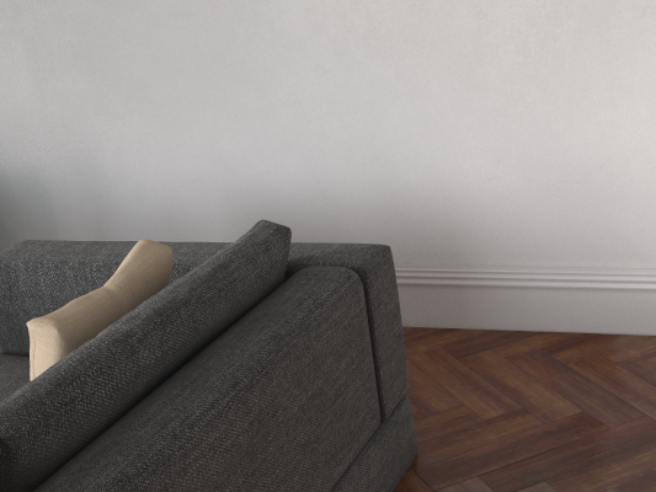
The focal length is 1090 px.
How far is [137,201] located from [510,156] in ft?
5.05

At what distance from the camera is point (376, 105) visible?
3833 mm

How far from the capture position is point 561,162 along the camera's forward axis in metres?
3.63

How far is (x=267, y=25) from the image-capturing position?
390cm

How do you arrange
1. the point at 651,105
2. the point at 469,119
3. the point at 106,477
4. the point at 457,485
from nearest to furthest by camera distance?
the point at 106,477
the point at 457,485
the point at 651,105
the point at 469,119

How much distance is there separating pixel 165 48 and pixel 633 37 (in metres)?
1.72

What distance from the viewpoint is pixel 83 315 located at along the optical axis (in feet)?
7.70

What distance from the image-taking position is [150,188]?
434cm

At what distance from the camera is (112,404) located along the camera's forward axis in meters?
2.12

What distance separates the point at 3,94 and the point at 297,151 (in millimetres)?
1280

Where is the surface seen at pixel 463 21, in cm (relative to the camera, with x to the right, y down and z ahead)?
(45, -75, 360)

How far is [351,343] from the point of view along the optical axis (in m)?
2.72

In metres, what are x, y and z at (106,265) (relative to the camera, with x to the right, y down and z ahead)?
(-0.62, 0.05, 3.13)

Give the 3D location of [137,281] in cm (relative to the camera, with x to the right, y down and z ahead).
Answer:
(-43, 8, 251)

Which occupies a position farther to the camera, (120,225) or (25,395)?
(120,225)

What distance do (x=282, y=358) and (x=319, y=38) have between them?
5.70ft

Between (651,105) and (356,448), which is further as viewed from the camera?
(651,105)

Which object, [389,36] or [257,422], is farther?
[389,36]

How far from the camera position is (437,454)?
3.12m

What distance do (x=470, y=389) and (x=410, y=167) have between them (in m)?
0.85

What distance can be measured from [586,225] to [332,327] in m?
1.38

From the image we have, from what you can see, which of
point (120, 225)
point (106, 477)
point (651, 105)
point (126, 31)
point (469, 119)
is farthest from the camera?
point (120, 225)

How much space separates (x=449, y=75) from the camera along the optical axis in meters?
3.68
